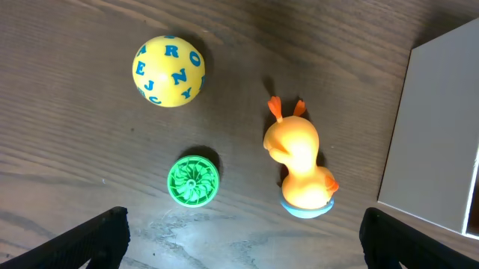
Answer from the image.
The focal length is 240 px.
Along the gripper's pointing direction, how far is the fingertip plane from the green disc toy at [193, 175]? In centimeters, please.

about 12.7 cm

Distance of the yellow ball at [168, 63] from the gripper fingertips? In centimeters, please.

about 15.4 cm

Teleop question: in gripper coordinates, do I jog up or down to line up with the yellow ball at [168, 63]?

up

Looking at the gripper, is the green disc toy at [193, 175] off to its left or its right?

left

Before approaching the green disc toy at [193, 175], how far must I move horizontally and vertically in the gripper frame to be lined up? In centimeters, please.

left 4.6 cm; down 7.0 cm

